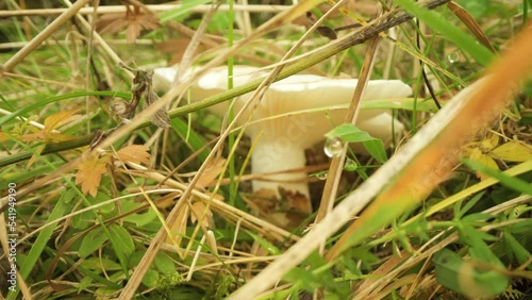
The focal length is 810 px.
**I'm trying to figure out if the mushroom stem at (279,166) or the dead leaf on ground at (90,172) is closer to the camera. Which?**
the dead leaf on ground

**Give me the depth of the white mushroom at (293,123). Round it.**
33 centimeters

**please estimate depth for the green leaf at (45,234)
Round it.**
26 centimeters

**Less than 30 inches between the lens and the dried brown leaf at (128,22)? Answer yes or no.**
yes

